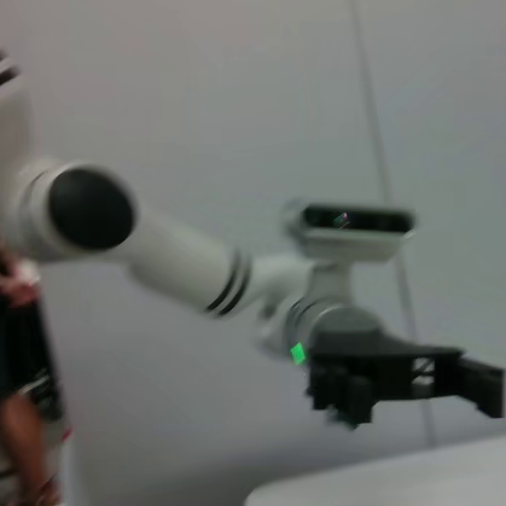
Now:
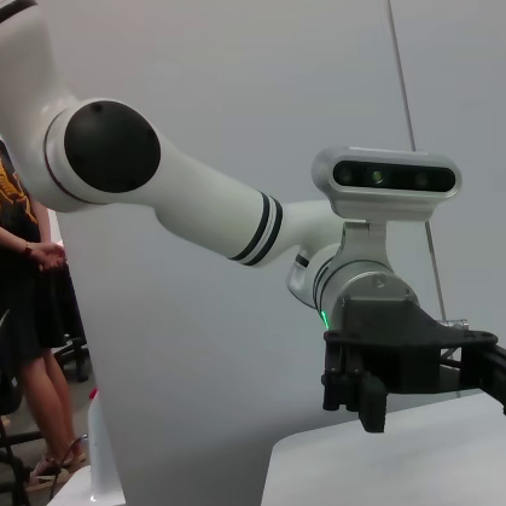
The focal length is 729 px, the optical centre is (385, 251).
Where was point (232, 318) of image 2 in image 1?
[204, 370]
